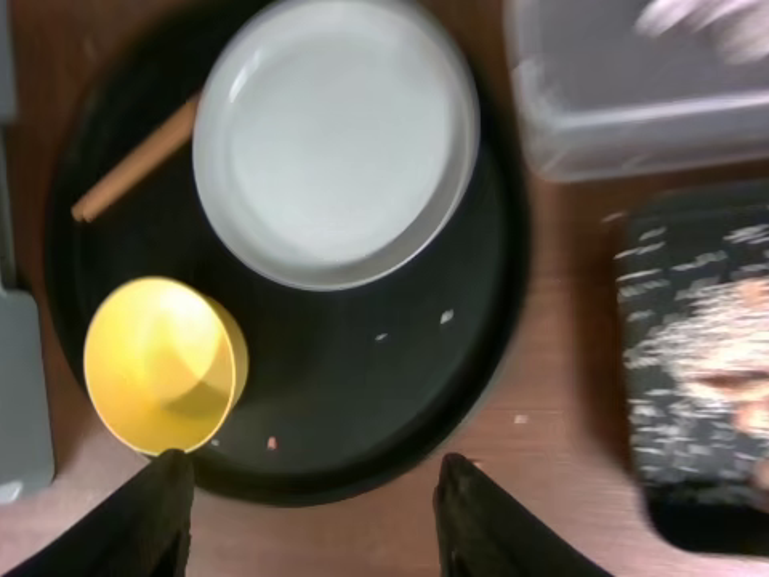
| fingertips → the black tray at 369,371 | 26 centimetres |
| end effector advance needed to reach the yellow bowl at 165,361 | 27 centimetres |
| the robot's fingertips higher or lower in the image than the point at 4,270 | lower |
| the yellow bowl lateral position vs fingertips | 11 centimetres left |
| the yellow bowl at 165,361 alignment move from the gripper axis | 11 centimetres left / 15 centimetres down |
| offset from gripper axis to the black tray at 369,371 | 4 centimetres right / 13 centimetres down |
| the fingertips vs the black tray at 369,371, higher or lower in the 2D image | lower |
